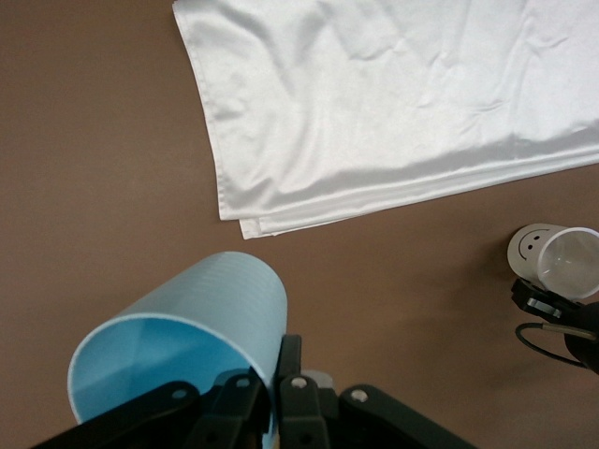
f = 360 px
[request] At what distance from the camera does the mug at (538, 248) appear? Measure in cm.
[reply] 47.2 centimetres
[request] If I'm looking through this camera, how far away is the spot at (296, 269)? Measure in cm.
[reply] 56.1 centimetres
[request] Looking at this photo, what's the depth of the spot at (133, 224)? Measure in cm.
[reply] 56.1 centimetres
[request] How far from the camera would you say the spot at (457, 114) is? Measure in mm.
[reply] 521 millimetres
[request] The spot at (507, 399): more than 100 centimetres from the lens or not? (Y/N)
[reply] N
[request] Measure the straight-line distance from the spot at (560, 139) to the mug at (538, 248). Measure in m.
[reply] 0.172 metres
